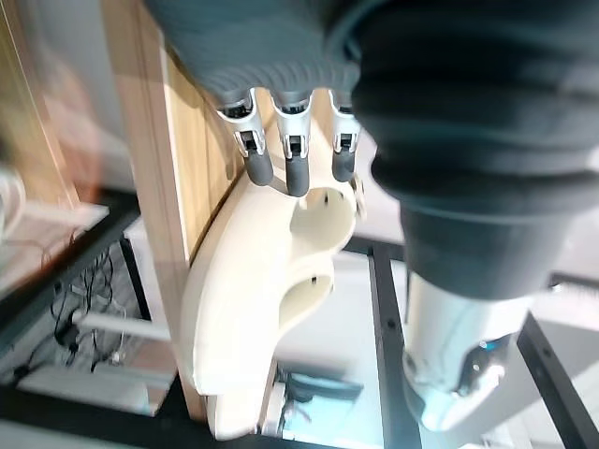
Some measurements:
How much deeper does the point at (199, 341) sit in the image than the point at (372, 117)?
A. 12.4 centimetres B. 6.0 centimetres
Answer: B
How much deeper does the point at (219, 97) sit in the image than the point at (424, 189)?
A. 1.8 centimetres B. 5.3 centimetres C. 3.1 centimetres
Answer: C
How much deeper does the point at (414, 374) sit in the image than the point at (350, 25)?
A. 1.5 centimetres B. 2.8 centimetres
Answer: B
